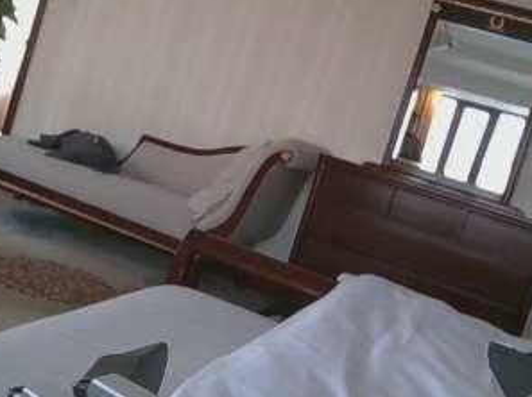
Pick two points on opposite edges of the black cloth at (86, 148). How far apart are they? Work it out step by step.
Physical size ≈ 46.2 cm
Edge pixels: (40, 135), (117, 158)
Size in the image = sqrt((117 - 40)^2 + (158 - 135)^2) = 80 px
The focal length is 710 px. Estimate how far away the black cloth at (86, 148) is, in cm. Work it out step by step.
Depth = focal length * physical size / size in the image = 710 * 46.2 / 80 = 410.0 cm
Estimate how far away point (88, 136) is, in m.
3.945
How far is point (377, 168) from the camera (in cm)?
345.4
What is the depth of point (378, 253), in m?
3.311
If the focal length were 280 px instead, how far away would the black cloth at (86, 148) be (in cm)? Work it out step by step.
Depth = focal length * physical size / size in the image = 280 * 46.2 / 80 = 161.7 cm
